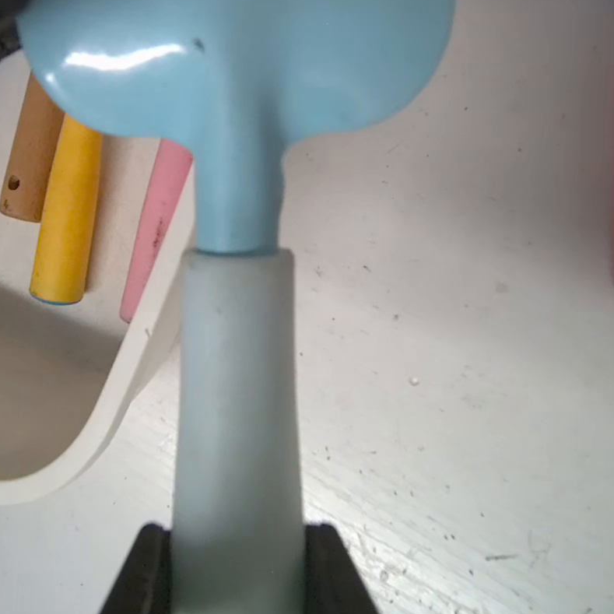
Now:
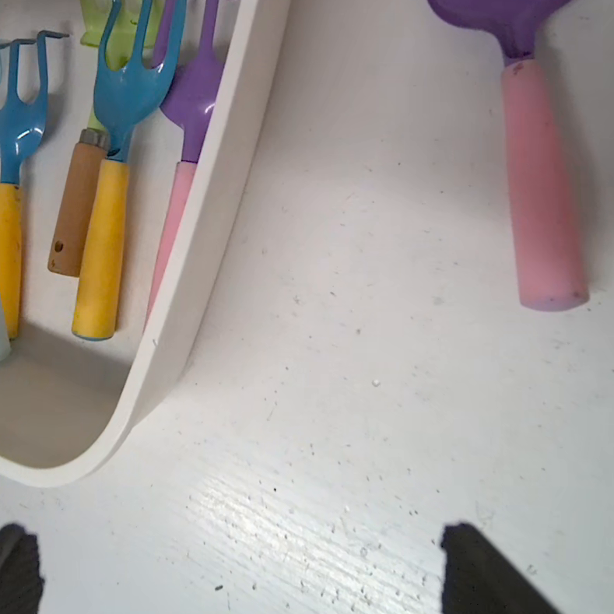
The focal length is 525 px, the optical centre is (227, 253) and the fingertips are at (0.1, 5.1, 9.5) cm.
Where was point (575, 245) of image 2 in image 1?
out of view
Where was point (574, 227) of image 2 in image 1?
out of view
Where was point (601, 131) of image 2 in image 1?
out of view
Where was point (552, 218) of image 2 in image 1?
out of view
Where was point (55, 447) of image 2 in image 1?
[8, 450]
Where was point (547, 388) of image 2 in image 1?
out of view
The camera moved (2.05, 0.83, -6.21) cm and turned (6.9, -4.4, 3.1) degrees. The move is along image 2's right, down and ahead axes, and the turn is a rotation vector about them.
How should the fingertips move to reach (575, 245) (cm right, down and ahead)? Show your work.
Match in image 1: out of view, so can't triangulate
Depth by eye ≈ 21.8 cm
Right of the camera = (x - centre x) × depth / focal length = (575 - 227) × 21.8 / 525 = 14.5 cm
Down from the camera = (y - centre y) × depth / focal length = (245 - 253) × 21.8 / 525 = -0.3 cm
From the fingertips = (right, down, depth) - fingertips = (14.5, -0.3, 21.8) - (0.1, 5.1, 9.5) = (14.4, -5.4, 12.3) cm
Between the fingers? no
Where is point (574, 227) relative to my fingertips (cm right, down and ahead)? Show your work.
Match in image 1: out of view, so can't triangulate
Depth by eye ≈ 22.0 cm
Right of the camera = (x - centre x) × depth / focal length = (574 - 227) × 22.0 / 525 = 14.5 cm
Down from the camera = (y - centre y) × depth / focal length = (227 - 253) × 22.0 / 525 = -1.1 cm
From the fingertips = (right, down, depth) - fingertips = (14.5, -1.1, 22.0) - (0.1, 5.1, 9.5) = (14.4, -6.2, 12.5) cm
Between the fingers? no
